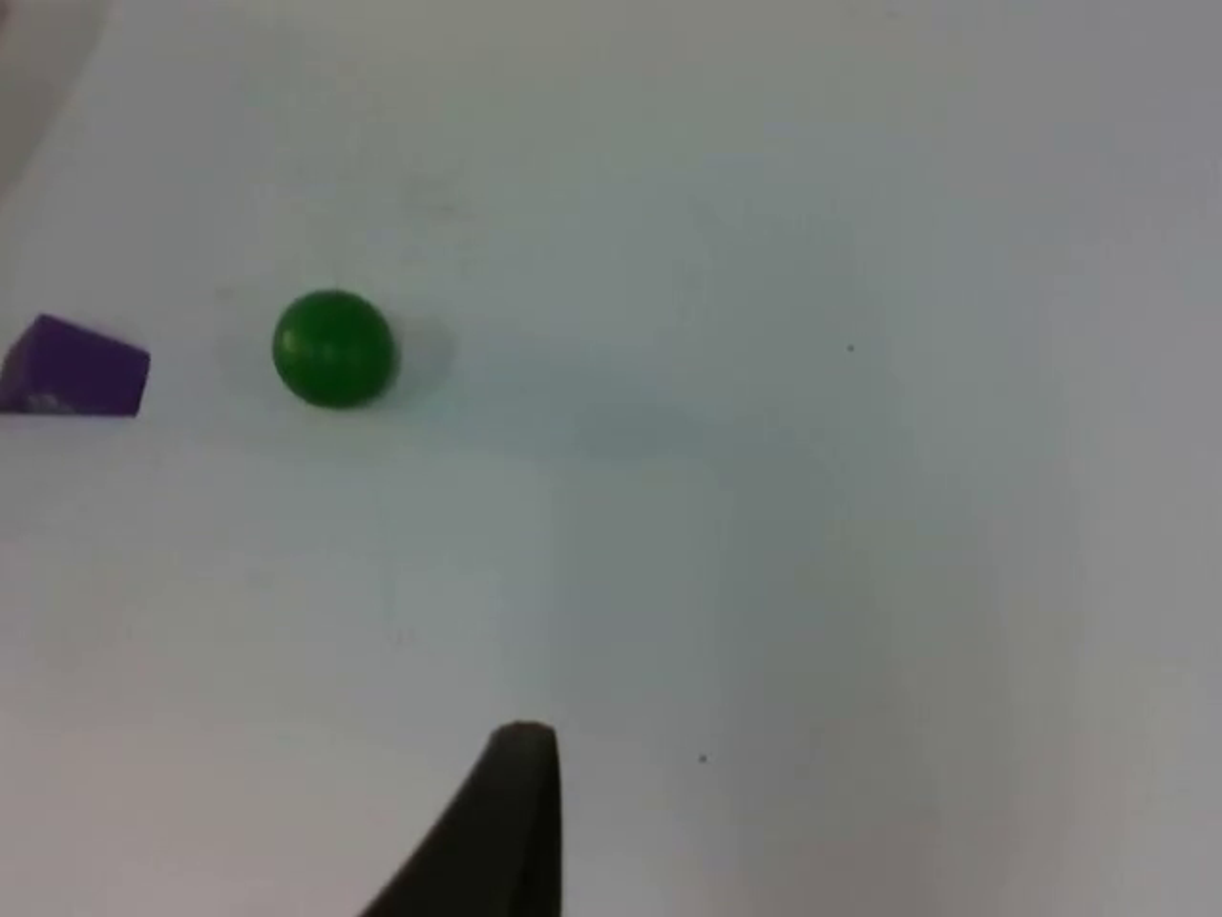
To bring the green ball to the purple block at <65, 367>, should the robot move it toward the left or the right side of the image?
left

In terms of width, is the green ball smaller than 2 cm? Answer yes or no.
no

